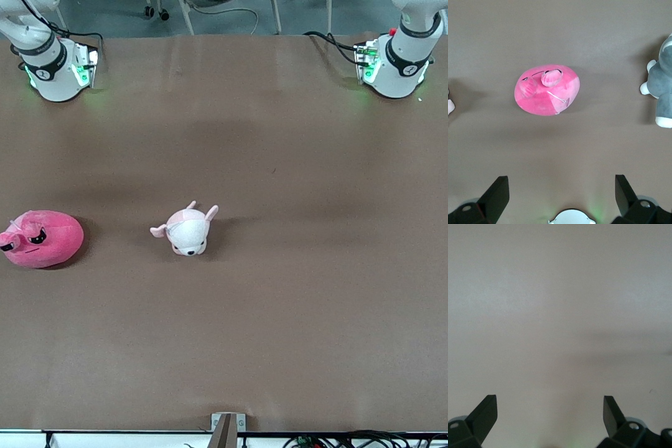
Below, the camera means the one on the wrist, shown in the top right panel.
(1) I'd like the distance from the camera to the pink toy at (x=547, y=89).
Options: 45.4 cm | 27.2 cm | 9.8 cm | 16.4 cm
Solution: 45.4 cm
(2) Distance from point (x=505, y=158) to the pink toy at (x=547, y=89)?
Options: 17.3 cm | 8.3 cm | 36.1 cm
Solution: 36.1 cm
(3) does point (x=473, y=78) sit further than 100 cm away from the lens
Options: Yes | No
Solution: No
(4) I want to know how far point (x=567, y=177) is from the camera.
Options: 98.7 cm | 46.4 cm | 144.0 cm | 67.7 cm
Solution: 67.7 cm
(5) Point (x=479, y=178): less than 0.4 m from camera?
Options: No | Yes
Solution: No
